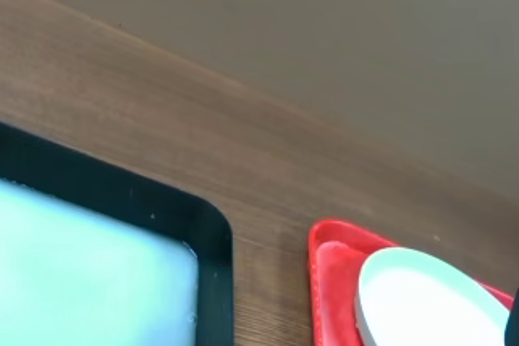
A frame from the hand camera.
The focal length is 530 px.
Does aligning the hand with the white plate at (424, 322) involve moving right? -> Yes
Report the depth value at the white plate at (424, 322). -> About 15.9 inches
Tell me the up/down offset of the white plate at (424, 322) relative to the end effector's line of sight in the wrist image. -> Down: 9.4 inches
